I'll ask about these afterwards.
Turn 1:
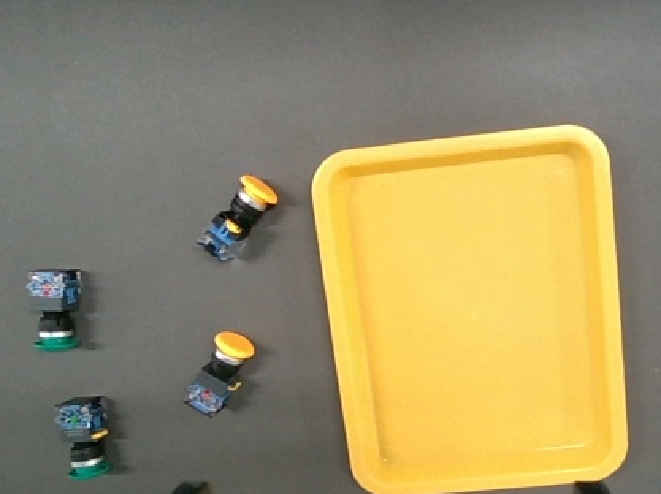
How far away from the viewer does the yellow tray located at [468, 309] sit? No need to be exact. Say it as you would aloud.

Fifty-nine centimetres

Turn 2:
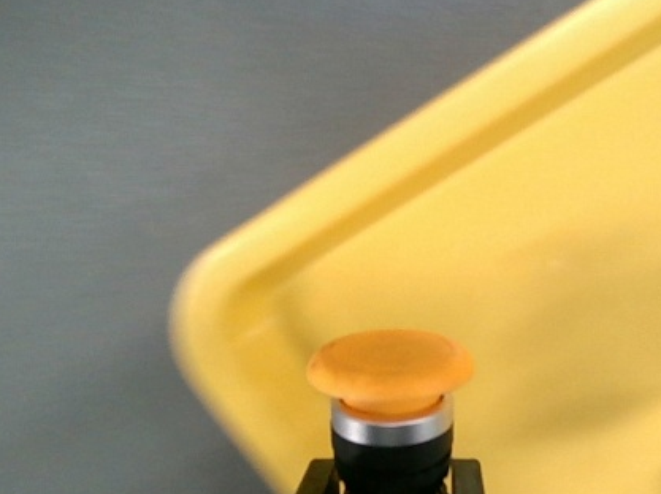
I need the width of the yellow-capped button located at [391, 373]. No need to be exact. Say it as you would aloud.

Four centimetres

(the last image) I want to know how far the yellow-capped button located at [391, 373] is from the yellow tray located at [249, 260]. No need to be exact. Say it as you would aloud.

Nine centimetres

